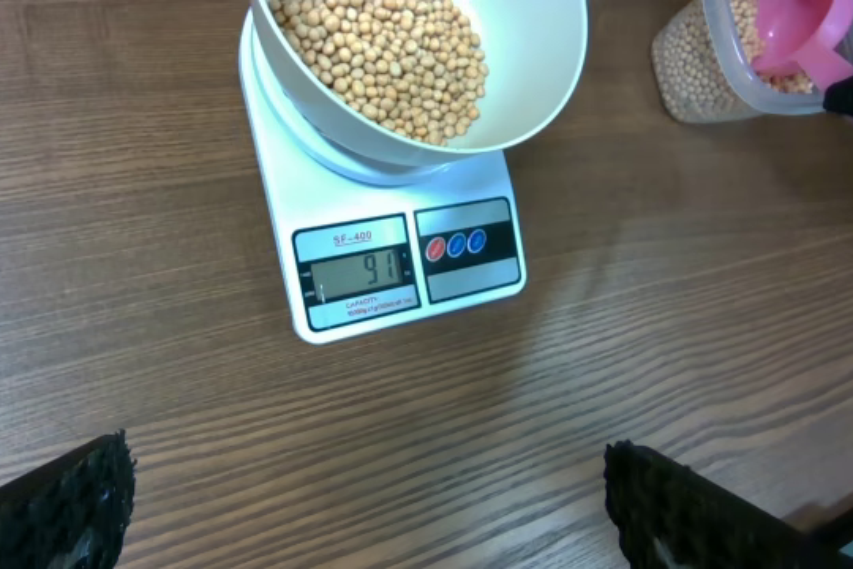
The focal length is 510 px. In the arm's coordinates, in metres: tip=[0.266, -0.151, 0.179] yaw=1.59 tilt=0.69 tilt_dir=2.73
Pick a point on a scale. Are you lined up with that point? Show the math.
Scale: at (468, 250)
Spot straight below the gripper: (260, 403)
Offset right in the image: about 0.117 m
Offset up in the image: about 0.091 m
Image right, in the arm's axes = (cos(yaw), sin(yaw)) = (cos(1.59), sin(1.59)) = (-0.019, 1.000)
Image up, in the arm's axes = (-sin(yaw), cos(yaw)) = (-1.000, -0.019)
Move = offset right * image right + offset up * image up = 0.117 * (-0.019, 1.000) + 0.091 * (-1.000, -0.019) = (-0.093, 0.115) m
New position = tip + move = (0.266, -0.151) + (-0.093, 0.115) = (0.173, -0.036) m
Distance to move = sqrt((-0.093)^2 + 0.115^2) = 0.148 m
Lined up (within 0.02 m)? 0.148 >= 0.02, so no
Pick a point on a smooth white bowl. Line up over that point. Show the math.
Smooth white bowl: at (539, 64)
Spot straight below the gripper: (260, 403)
Offset right in the image: about 0.127 m
Offset up in the image: about 0.179 m
Image right, in the arm's axes = (cos(yaw), sin(yaw)) = (cos(1.59), sin(1.59)) = (-0.019, 1.000)
Image up, in the arm's axes = (-sin(yaw), cos(yaw)) = (-1.000, -0.019)
Move = offset right * image right + offset up * image up = 0.127 * (-0.019, 1.000) + 0.179 * (-1.000, -0.019) = (-0.181, 0.124) m
New position = tip + move = (0.266, -0.151) + (-0.181, 0.124) = (0.085, -0.027) m
Distance to move = sqrt((-0.181)^2 + 0.124^2) = 0.219 m
Lined up before the move (within 0.02 m)? 0.219 >= 0.02, so no
